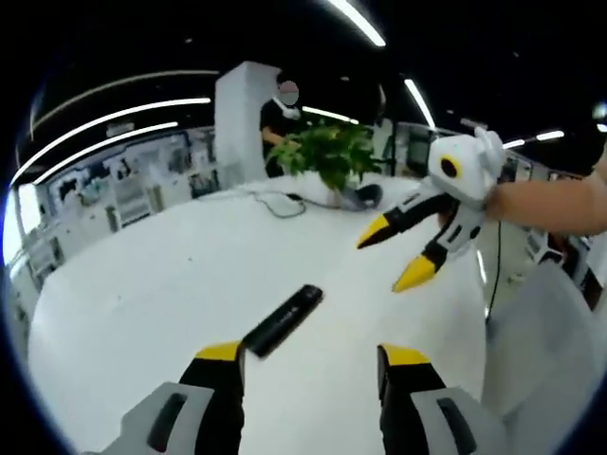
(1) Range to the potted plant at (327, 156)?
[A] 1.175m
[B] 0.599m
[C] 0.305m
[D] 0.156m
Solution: [B] 0.599m
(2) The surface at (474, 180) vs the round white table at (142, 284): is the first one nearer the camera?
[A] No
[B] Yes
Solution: [B] Yes
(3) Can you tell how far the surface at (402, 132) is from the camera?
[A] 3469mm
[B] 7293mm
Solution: [A] 3469mm
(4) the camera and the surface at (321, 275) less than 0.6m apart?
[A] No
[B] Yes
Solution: [B] Yes
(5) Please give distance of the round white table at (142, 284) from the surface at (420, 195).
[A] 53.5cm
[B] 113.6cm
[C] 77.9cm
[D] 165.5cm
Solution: [A] 53.5cm
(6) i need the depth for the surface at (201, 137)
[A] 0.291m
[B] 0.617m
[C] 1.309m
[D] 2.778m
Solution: [D] 2.778m
